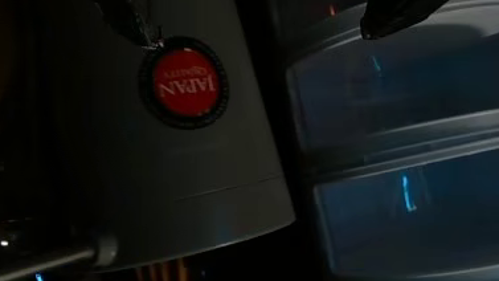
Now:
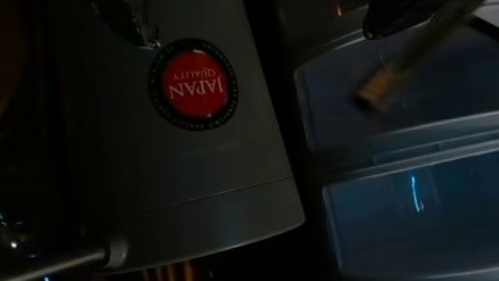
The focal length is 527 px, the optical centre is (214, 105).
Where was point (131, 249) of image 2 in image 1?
[121, 248]
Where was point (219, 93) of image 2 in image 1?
[209, 91]
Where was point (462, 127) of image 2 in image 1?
[453, 127]
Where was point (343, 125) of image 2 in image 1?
[335, 124]
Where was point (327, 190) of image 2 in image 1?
[318, 189]
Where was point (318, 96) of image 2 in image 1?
[310, 95]
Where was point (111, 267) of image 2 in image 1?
[101, 265]
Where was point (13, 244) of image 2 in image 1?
[4, 243]
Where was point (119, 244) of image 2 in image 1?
[109, 242]
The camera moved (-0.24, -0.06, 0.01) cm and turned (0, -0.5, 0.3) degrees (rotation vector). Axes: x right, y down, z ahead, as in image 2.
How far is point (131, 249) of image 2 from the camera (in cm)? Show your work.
Match in image 1: (121, 248)
Lens distortion: small
Without the rotation = (121, 248) rotated by (0, 0.5, -0.3) degrees = (126, 248)
Shift in x = 126 - 131 = -5 px, too small to triangulate
Depth by eye ≈ 24.2 cm
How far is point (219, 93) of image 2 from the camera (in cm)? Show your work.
Match in image 1: (209, 91)
Lens distortion: small
Without the rotation = (209, 91) rotated by (0, 0.5, -0.3) degrees = (214, 91)
Shift in x = 214 - 219 = -5 px, too small to triangulate
Depth by eye ≈ 26.2 cm
